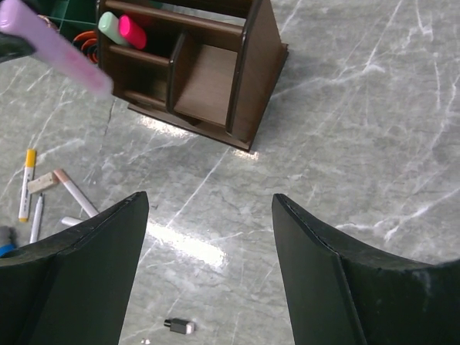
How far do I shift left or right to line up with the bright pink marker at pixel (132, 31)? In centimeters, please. The side-to-side move that centers the gripper on the bright pink marker at pixel (132, 31) is 9.3 cm to the left.
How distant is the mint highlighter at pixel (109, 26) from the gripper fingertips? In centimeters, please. The separation between the fingertips and the mint highlighter at pixel (109, 26) measures 27.4 cm.
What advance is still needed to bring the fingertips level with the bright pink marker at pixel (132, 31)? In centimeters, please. The forward distance from the fingertips along the approach axis to the bright pink marker at pixel (132, 31) is 24.6 cm.
